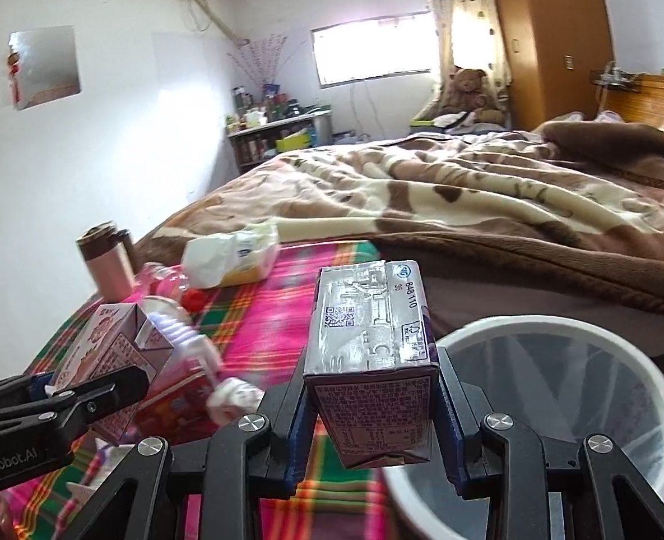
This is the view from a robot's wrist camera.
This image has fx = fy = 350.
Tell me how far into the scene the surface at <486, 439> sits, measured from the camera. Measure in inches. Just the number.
2.7
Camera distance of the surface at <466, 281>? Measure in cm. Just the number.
52.6
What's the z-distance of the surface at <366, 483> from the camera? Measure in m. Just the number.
0.197
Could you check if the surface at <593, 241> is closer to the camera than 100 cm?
yes
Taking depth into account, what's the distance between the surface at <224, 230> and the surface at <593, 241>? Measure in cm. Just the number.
82.4
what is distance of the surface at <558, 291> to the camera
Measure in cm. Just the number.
47.1
